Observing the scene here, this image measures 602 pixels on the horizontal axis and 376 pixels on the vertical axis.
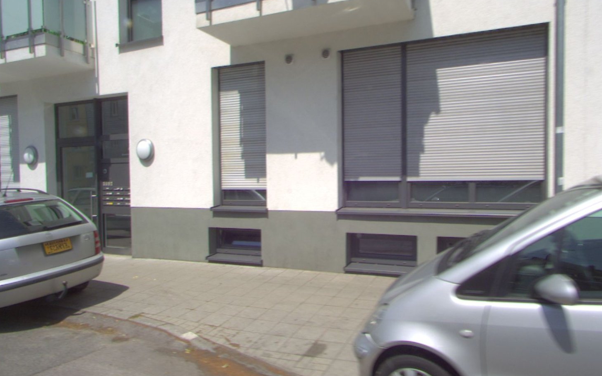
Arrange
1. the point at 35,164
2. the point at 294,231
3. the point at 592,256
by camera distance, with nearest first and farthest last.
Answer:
the point at 592,256 → the point at 294,231 → the point at 35,164

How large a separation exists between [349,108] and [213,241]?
10.9ft

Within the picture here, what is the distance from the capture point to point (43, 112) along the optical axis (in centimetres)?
920

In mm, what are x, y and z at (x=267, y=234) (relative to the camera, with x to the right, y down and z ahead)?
(-546, 744, 6778)

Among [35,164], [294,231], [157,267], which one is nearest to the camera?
[294,231]

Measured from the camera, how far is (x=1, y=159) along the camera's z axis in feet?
33.5

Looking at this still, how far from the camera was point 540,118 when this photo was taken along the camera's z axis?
515 centimetres

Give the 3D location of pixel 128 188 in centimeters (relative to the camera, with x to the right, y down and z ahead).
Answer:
(-342, 0, 843)

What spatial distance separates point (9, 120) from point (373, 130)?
886cm

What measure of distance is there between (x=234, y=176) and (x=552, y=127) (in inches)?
197

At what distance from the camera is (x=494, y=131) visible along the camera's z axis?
5.42 meters

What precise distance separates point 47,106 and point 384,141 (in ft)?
24.4

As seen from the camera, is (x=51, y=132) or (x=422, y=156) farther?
(x=51, y=132)

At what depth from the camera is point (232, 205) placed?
7.33m

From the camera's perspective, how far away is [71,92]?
347 inches

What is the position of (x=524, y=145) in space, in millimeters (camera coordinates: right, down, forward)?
(2997, -547, 5232)

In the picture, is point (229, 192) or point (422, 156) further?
point (229, 192)

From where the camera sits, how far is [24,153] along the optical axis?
9529 mm

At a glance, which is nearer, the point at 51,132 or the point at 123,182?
the point at 123,182

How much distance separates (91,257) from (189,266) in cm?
201

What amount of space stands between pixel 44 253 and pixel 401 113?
4.87m

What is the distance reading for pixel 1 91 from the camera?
32.3 feet

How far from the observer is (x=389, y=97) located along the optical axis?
6.04 metres
